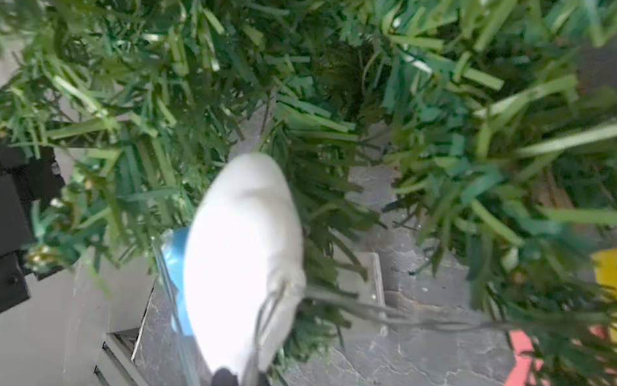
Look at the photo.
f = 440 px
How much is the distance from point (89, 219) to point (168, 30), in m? 0.055 m
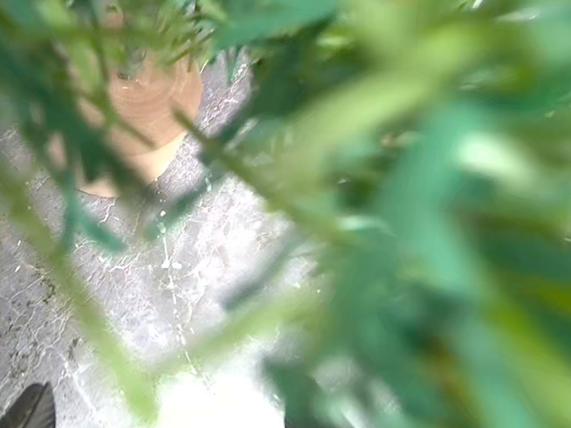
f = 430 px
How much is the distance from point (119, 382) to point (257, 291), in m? 0.083 m
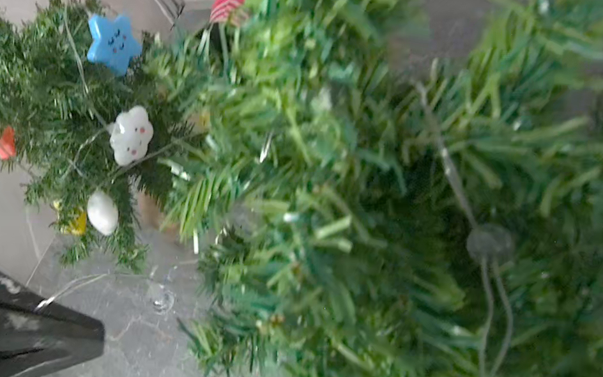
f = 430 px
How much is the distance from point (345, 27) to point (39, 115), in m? 0.351 m
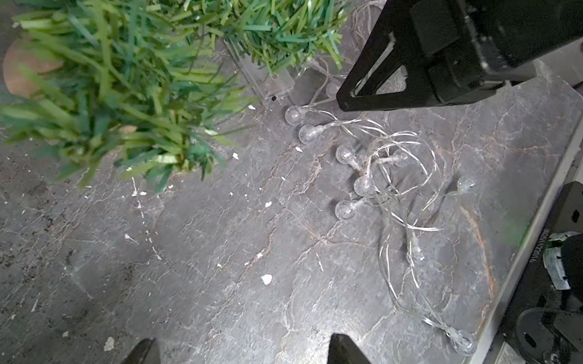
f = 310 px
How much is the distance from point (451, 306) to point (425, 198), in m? 0.088 m
